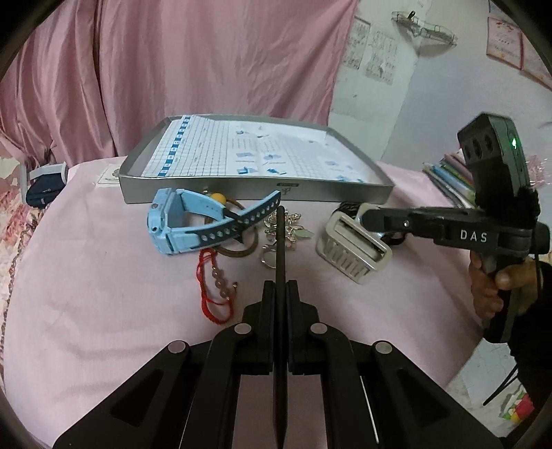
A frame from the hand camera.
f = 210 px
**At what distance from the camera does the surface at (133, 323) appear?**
10.9 cm

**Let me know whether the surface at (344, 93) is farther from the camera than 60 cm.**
Yes

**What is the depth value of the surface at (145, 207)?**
18.9 cm

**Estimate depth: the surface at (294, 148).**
34.4 cm

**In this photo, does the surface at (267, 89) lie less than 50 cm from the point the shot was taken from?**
No

